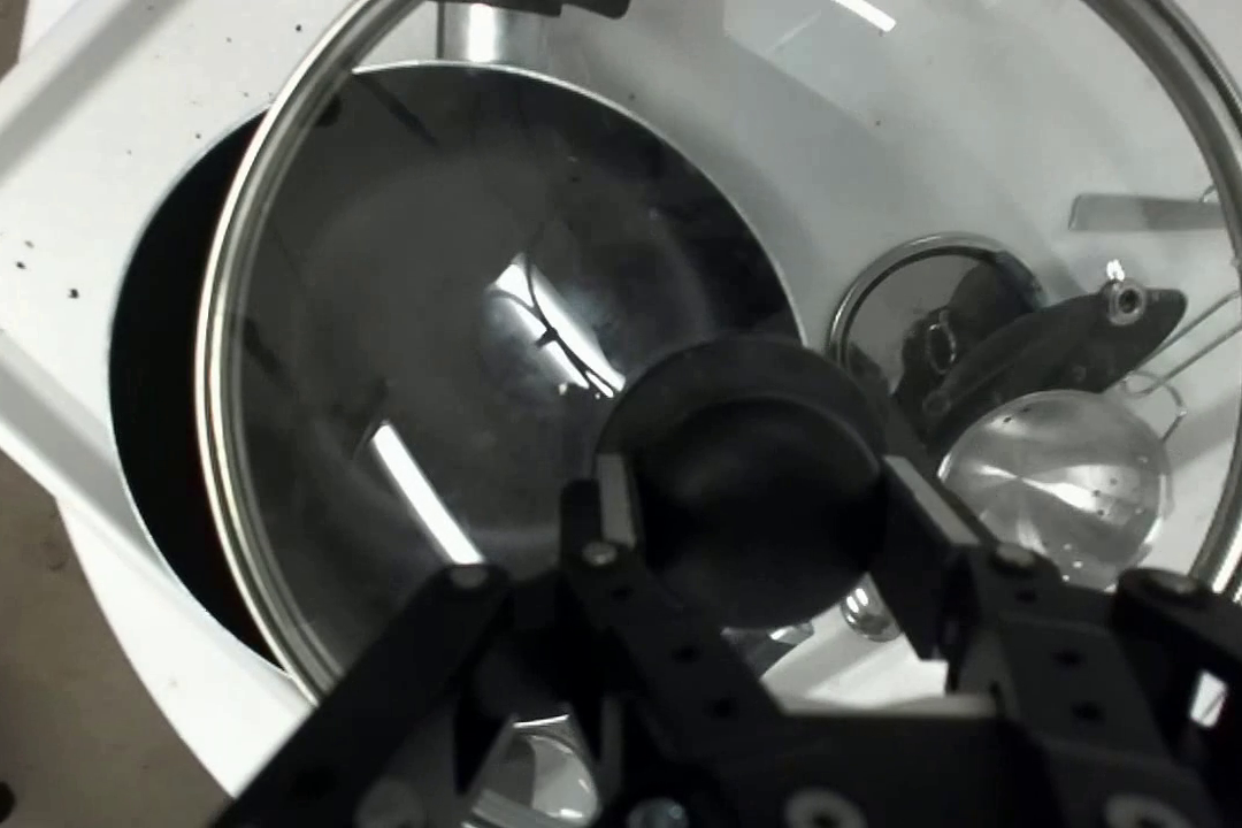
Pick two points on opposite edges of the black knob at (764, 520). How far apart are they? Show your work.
Real size ≈ 5.6 cm
Edges: (712, 341), (795, 624)
Apparent size = √((795 − 712)² + (624 − 341)²) = 295 px
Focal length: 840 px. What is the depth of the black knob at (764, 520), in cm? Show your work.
Depth = focal length × real size / apparent size = 840 × 5.6 / 295 = 15.9 cm
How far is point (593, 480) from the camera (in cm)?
15.8
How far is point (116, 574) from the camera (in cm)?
45.8
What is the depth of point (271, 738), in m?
0.504
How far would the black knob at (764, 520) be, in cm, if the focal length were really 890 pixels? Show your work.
Depth = focal length × real size / apparent size = 890 × 5.6 / 295 = 16.9 cm
